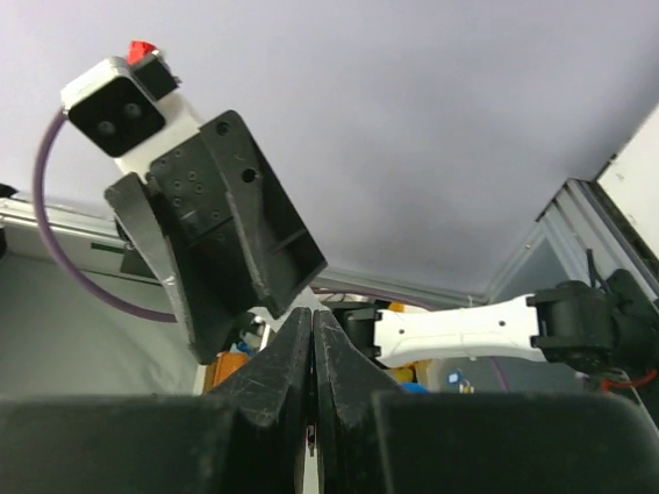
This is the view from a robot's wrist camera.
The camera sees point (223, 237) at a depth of 0.263 metres.
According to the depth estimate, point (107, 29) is 0.568 metres from the camera.
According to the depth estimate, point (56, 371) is 2.644 metres from the camera.
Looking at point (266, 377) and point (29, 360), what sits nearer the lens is point (266, 377).
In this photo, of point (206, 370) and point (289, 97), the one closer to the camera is point (289, 97).
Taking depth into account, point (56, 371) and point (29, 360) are 0.177 metres apart.
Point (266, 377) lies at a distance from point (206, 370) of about 2.742 metres.
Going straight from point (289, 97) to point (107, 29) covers 0.241 metres.
